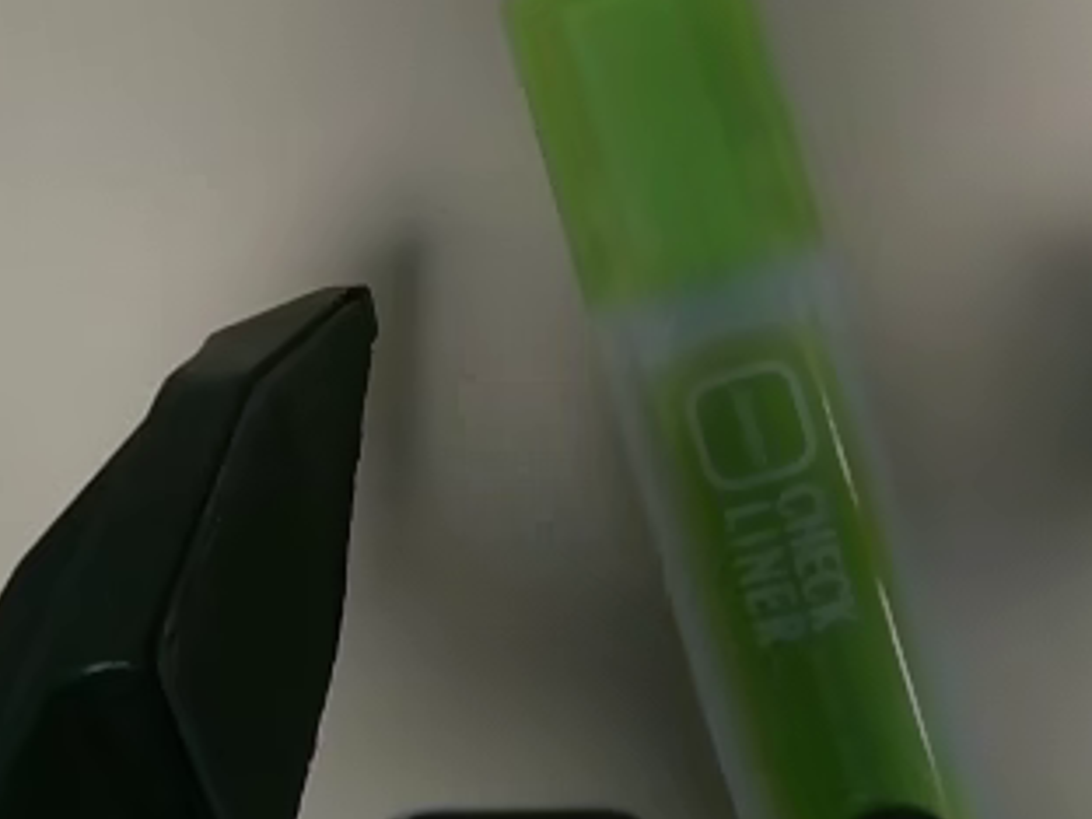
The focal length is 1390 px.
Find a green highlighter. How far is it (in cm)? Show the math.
Location: (663, 127)
Edge pixels: (629, 438), (847, 374)
Size in the image = √((847 - 629)² + (438 - 374)²) = 227 px
Real size ≈ 2.2 cm
Distance = focal length · real size / size in the image = 1390 · 2.2 / 227 = 13.5 cm
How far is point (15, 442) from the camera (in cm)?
14.9
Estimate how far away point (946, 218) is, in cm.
14.3
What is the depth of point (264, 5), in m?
0.148
